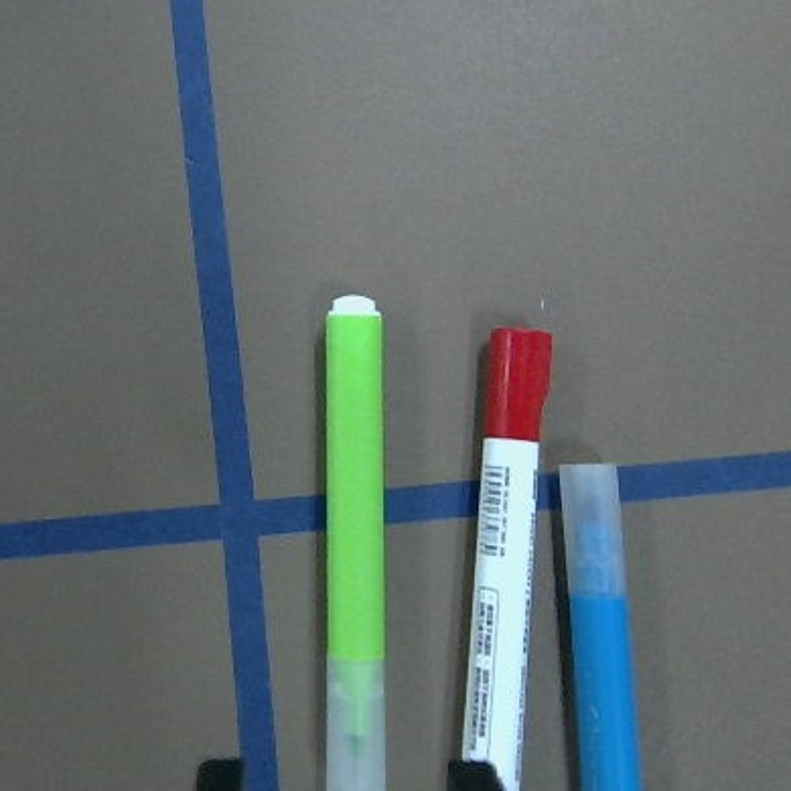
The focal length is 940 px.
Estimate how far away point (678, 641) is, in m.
0.260
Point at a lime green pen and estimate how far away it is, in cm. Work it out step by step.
Pixel: (355, 430)
Endpoints: (327, 543), (382, 543)
Apparent size = 382 - 327 = 55 px
Physical size ≈ 1.5 cm
Distance = focal length · physical size / apparent size = 940 · 1.5 / 55 = 25.6 cm
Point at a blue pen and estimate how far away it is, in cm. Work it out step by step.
Pixel: (591, 487)
Endpoints: (570, 630), (626, 626)
Apparent size = √((626 - 570)² + (630 - 626)²) = 56 px
Physical size ≈ 1.5 cm
Distance = focal length · physical size / apparent size = 940 · 1.5 / 56 = 25.2 cm
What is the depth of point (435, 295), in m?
0.274
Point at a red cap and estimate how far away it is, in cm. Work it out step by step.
Pixel: (518, 349)
Endpoints: (513, 439), (523, 328)
Apparent size = √((523 - 513)² + (439 - 328)²) = 111 px
Physical size ≈ 3.1 cm
Distance = focal length · physical size / apparent size = 940 · 3.1 / 111 = 26.3 cm
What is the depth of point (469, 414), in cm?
26.9
